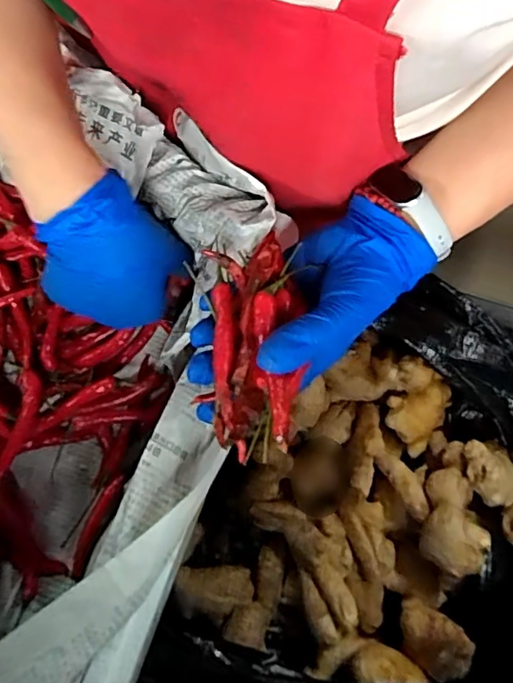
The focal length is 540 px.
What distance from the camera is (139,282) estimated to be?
0.350 meters

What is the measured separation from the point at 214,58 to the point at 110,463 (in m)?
0.320

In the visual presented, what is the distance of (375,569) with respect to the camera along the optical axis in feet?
1.728

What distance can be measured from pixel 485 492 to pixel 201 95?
41.1 cm

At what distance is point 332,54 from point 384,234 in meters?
0.136

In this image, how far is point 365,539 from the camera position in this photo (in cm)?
53.8

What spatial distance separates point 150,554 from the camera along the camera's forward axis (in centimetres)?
33.5

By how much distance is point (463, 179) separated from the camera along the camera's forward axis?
0.308 metres

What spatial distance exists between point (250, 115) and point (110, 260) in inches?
4.87

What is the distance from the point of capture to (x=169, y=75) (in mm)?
287

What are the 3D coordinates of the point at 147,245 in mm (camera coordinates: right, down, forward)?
(-68, -65, 344)

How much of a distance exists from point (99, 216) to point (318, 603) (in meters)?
0.384

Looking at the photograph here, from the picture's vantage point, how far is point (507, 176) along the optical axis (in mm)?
299

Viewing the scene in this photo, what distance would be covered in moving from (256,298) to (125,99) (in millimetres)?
184

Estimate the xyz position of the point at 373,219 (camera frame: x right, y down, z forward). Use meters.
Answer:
(0.072, -0.076, 0.318)

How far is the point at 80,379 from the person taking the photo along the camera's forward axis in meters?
0.461

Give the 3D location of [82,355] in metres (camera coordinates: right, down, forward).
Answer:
(-0.135, 0.004, 0.454)

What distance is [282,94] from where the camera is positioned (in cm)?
23.7
